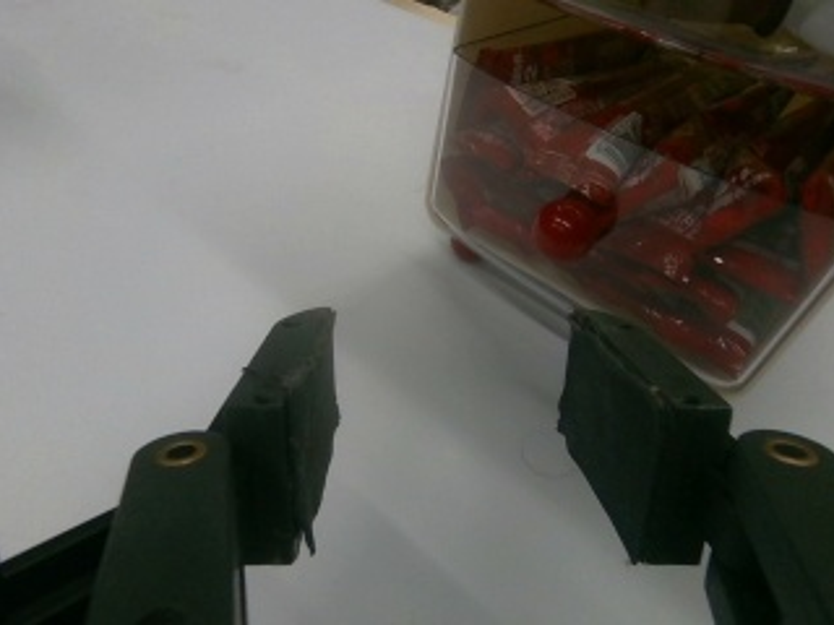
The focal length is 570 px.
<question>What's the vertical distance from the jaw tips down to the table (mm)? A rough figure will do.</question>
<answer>about 62 mm</answer>
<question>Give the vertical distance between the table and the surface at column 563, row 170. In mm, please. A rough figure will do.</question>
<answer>about 62 mm</answer>
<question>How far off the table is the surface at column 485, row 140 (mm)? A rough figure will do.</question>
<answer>about 59 mm</answer>
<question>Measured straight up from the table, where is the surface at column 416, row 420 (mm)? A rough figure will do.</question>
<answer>about 0 mm</answer>
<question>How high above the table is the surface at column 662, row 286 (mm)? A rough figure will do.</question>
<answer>about 44 mm</answer>
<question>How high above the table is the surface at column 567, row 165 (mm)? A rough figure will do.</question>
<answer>about 64 mm</answer>
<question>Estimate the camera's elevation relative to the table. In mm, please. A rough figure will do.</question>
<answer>about 144 mm</answer>
